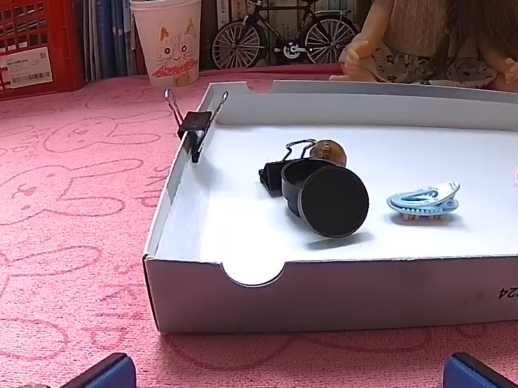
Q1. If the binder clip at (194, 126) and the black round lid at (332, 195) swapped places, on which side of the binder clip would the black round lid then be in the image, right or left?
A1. left

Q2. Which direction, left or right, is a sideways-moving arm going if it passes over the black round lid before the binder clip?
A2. left

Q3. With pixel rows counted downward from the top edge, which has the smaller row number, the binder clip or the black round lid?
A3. the binder clip

